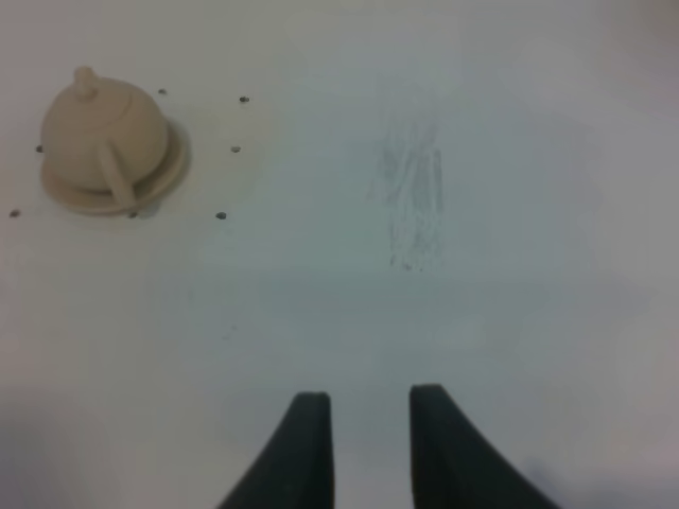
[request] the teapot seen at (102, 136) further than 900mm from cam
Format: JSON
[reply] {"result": false}
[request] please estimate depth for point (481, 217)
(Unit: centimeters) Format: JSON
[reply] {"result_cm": 47.1}
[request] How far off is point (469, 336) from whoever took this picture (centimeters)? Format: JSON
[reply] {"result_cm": 41.3}
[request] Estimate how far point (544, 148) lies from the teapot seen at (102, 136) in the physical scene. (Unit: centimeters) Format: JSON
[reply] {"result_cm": 33.0}
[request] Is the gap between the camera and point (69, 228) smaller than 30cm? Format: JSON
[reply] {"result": false}
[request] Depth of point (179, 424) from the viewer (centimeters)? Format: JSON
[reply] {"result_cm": 38.4}
